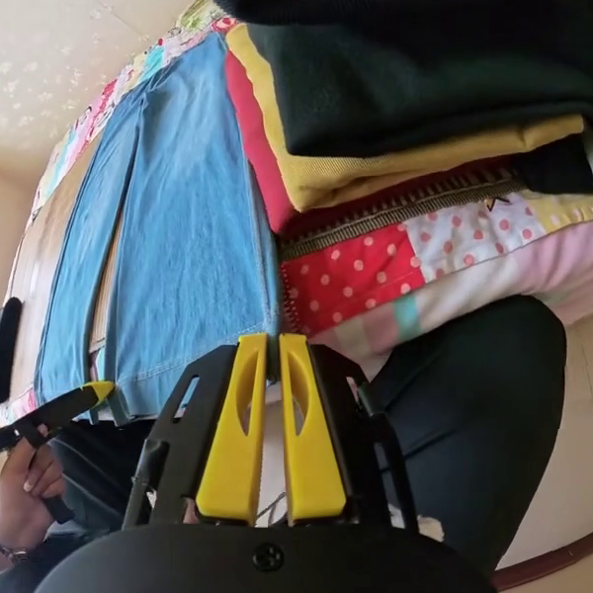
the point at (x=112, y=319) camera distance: 0.304 meters
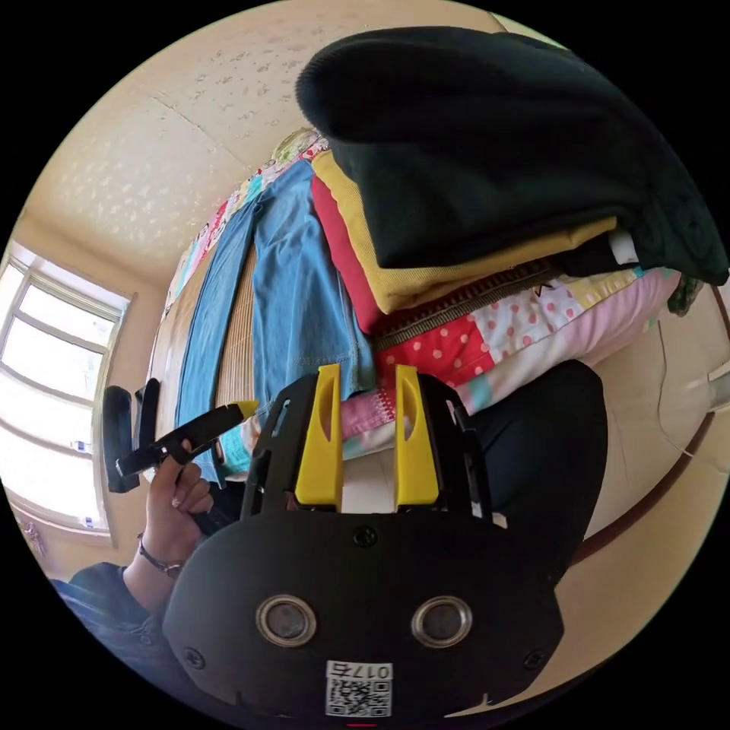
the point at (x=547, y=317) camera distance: 0.152 meters
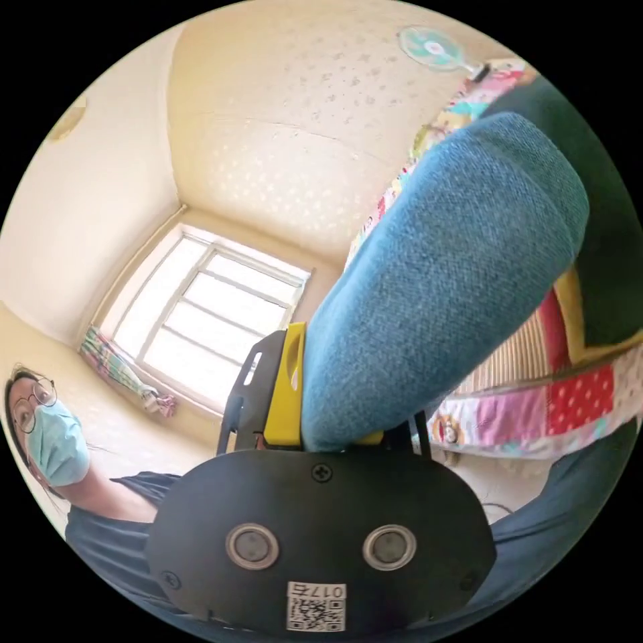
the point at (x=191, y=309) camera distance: 1.867 meters
